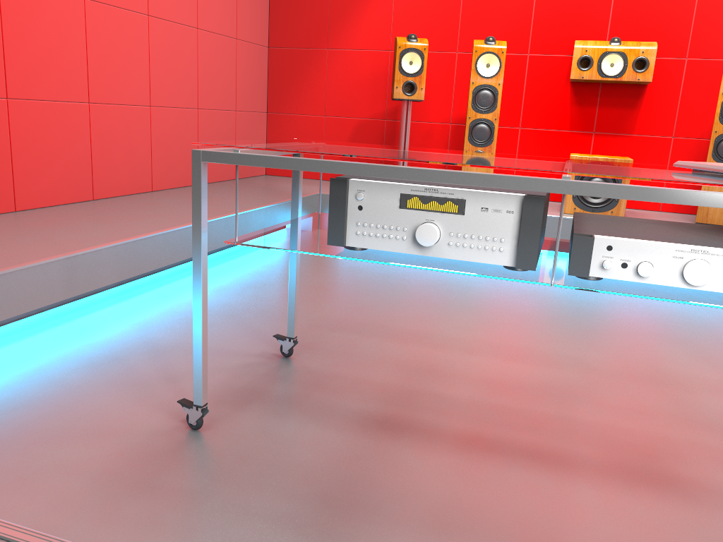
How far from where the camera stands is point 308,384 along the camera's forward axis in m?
1.82

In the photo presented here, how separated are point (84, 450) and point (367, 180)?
0.88 m

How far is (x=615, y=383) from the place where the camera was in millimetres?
1961

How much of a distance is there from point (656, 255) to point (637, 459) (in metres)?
0.62

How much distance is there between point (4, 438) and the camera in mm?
1438

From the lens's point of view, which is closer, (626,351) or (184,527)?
(184,527)

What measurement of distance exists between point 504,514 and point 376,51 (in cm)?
402

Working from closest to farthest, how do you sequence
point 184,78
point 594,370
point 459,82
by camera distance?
point 594,370
point 184,78
point 459,82

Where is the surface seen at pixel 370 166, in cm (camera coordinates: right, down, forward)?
(2, -21, 123)

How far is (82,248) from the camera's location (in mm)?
2244

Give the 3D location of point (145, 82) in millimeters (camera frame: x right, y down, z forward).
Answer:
(-1243, -1085, 3597)

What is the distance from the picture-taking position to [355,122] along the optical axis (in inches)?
190

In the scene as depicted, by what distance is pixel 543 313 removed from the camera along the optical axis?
265 cm

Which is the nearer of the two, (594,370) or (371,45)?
(594,370)

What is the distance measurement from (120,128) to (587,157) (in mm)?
2724

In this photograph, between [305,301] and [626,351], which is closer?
[626,351]

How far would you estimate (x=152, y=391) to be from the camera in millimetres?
1719

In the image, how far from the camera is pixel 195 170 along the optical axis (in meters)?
1.36

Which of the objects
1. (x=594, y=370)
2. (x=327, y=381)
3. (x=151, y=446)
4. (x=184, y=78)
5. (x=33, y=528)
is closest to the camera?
(x=33, y=528)

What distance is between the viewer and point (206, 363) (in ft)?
4.85

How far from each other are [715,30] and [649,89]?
1.62ft

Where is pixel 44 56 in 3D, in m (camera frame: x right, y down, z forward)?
(-1.47, -0.99, 2.91)

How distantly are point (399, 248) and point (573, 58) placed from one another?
3326 millimetres
